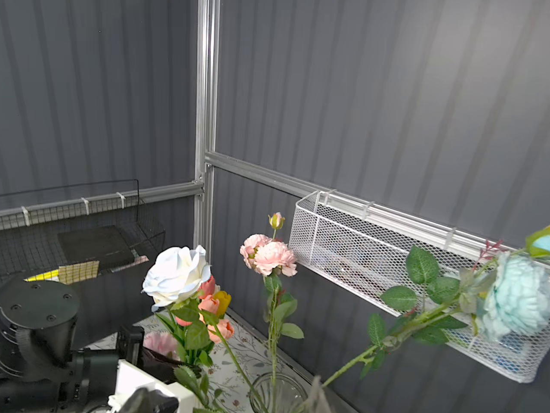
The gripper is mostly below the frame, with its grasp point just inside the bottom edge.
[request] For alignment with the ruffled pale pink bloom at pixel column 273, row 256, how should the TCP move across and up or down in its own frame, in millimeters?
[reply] Right: 59 millimeters / down: 160 millimeters
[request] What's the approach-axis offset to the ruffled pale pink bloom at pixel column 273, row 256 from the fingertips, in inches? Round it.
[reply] ~15 inches
